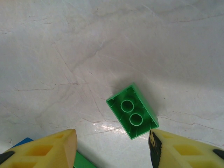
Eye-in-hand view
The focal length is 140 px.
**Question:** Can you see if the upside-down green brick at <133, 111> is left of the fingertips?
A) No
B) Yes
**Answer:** A

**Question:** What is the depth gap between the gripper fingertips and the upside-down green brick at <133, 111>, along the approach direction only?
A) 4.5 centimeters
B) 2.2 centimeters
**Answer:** A

